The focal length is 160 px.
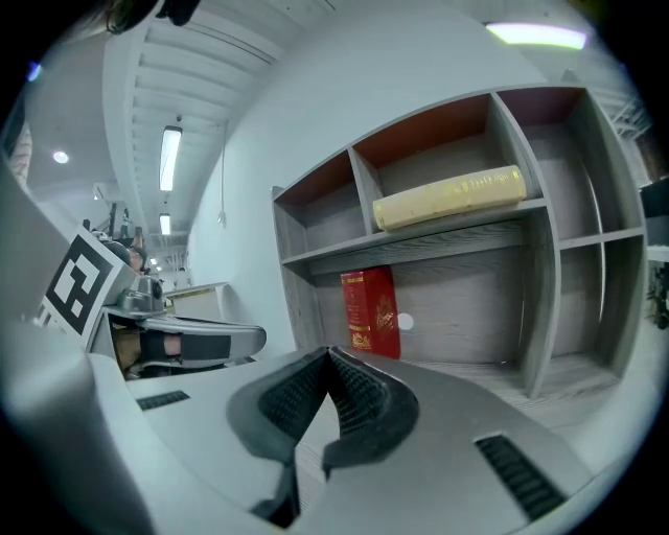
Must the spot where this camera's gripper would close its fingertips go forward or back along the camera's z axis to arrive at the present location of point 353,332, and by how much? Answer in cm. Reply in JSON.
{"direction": "forward", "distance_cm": 19.3}

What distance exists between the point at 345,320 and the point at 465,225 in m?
0.427

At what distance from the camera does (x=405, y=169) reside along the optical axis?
1.121 feet

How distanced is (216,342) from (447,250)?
400 millimetres

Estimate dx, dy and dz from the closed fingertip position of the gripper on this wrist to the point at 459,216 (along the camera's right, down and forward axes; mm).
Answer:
(191, -127, 84)

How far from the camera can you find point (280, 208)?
1.630 feet

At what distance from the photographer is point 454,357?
31.0 cm

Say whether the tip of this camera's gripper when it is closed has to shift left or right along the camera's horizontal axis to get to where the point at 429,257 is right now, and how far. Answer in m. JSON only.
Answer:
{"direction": "right", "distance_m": 0.223}

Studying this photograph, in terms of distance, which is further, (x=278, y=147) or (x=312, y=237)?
(x=278, y=147)

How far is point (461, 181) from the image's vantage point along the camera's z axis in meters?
0.159

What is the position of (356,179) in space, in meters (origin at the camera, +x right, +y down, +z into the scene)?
(0.046, -0.177, 0.292)

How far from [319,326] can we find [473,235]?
0.538 m

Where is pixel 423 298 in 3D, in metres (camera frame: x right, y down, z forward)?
(0.224, 0.078, 0.359)

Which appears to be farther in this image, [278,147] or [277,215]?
[278,147]

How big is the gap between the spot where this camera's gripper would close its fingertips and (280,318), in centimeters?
74.3

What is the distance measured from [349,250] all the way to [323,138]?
45.7 cm

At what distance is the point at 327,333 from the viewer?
567mm

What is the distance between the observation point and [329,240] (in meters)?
0.516

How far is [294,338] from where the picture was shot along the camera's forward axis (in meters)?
0.479

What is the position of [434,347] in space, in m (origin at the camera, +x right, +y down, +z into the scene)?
(0.261, 0.210, 0.345)

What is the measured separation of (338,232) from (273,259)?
16.02 inches

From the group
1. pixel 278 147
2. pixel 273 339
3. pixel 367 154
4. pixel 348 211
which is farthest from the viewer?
pixel 273 339

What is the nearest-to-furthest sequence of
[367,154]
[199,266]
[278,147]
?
[367,154] < [278,147] < [199,266]

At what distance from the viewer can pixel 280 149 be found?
25.49 inches

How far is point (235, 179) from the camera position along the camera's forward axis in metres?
0.996

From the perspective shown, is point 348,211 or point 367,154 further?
point 348,211

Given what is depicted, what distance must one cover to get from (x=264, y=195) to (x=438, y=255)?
81.3cm
